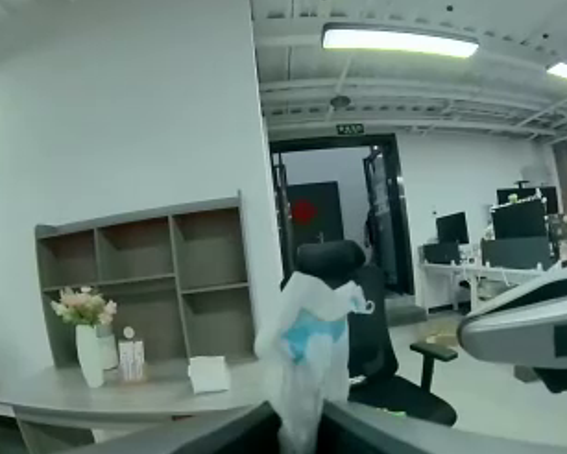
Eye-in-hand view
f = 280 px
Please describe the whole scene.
This is an office with pale walls, an open dark-framed doorway and bright ceiling lights. On the left, a desk with a shelf unit holds flowers and a few small items, and there are monitors on a desk to the right. In the foreground, a crumpled whitish plastic bag with something light blue is at the gripper, in front of a black office chair.
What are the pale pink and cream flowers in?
A white vase
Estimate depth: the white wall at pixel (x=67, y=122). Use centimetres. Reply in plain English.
Relative to the camera, the white wall at pixel (x=67, y=122) sits at a depth of 112.0 cm.
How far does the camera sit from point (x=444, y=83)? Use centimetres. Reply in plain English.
From where the picture was taken, point (x=444, y=83) is about 263.2 cm away.
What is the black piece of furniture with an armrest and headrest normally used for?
It is normally used for sitting on, such as when working at a desk.
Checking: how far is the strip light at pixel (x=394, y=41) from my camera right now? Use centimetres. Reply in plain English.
The camera is separated from the strip light at pixel (x=394, y=41) by 164.8 cm.
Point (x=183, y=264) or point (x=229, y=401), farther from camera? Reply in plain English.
Measured from the camera, the farther of point (x=183, y=264) and point (x=229, y=401) is point (x=183, y=264).
